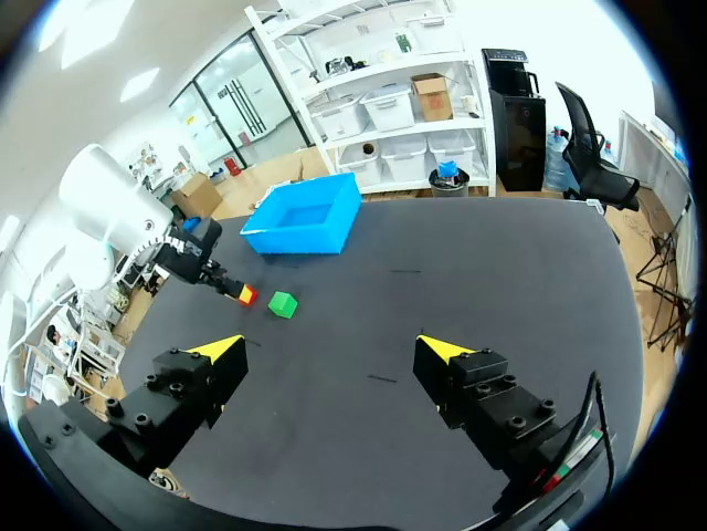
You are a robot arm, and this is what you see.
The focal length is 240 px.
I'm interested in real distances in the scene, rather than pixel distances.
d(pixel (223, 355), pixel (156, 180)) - 5.21 m
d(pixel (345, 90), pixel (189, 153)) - 4.13 m
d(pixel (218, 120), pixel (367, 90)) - 3.32 m
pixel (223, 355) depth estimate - 0.08 m
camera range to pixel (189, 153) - 3.86 m
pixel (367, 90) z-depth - 1.39 m
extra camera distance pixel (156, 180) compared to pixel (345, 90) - 1.94 m
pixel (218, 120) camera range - 3.28 m
